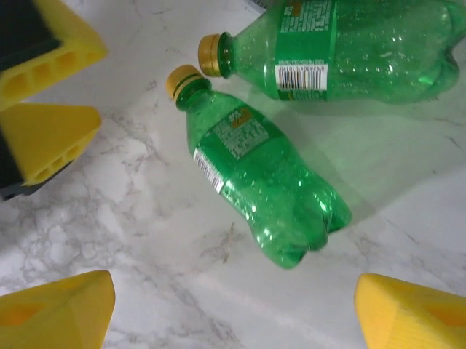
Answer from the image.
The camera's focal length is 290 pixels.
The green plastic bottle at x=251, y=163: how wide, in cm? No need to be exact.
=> 6 cm
